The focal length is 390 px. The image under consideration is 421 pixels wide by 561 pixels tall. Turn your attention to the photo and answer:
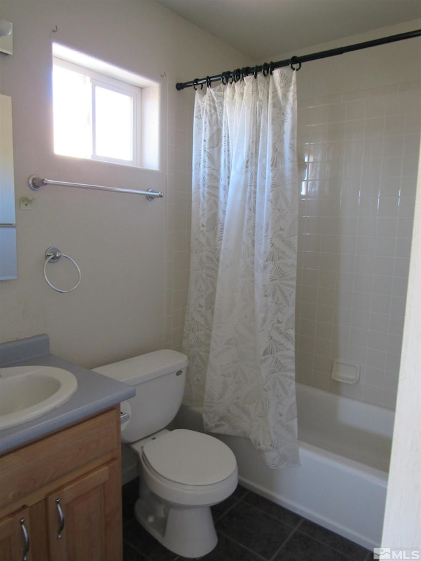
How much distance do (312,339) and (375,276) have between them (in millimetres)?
589

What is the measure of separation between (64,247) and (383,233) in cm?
176

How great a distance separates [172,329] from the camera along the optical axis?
2.29 m

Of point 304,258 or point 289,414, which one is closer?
point 289,414

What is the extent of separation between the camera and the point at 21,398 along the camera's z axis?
1.40 meters

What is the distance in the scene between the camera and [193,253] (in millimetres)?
2189

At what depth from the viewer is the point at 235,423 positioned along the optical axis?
6.83 feet

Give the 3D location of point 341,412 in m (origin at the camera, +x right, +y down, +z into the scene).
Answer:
(0.82, 0.83, 2.47)

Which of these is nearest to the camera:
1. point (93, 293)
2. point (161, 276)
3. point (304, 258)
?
point (93, 293)

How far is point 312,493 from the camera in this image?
1900 millimetres

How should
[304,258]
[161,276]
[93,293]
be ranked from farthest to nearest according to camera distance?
[304,258] → [161,276] → [93,293]

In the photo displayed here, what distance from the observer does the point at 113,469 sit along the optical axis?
1380 mm

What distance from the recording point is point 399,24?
2160 millimetres

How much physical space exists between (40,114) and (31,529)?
1.45 meters

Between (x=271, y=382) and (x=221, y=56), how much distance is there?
6.42 feet

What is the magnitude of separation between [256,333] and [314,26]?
68.7 inches

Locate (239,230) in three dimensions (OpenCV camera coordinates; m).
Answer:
(0.14, -0.25, 1.98)

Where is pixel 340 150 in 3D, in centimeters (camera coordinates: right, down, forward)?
(80, -80, 242)

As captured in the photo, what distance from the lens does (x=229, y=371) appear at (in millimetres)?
2066

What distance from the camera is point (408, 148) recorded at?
2195mm

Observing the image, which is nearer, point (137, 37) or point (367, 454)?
point (137, 37)

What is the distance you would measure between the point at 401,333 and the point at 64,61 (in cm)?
225

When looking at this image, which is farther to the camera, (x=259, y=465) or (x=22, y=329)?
(x=259, y=465)
